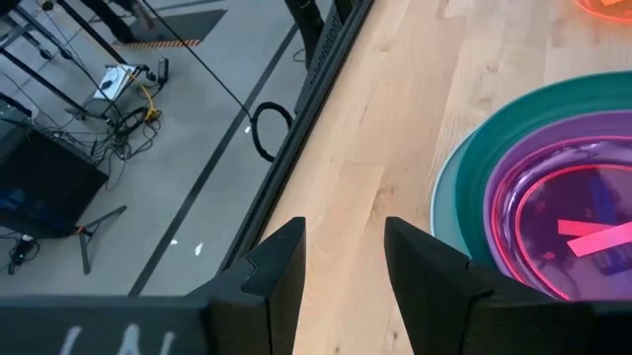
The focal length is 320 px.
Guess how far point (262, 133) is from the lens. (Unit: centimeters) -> About 180.9 cm.
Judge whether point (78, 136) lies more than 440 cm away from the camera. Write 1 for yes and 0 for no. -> 0
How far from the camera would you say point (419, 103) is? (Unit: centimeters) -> I'd estimate 39.0 cm.
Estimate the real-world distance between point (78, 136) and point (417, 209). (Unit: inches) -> roughly 125.5 in
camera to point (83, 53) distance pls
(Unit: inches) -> I'd say 134.6 in.
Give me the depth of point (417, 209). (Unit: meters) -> About 0.317 m from the camera.
